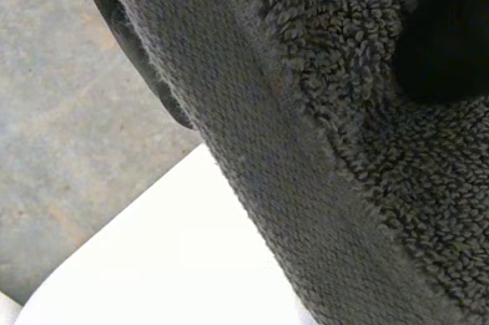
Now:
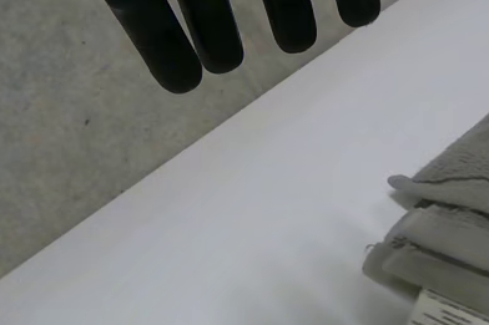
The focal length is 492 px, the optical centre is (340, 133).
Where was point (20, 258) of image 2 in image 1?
[162, 168]
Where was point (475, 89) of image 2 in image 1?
out of view
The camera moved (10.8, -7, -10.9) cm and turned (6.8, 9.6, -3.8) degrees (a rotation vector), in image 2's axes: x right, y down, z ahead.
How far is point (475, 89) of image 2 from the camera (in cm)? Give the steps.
Same point in image 1: out of view, so can't triangulate
Depth by eye ≈ 41.4 cm
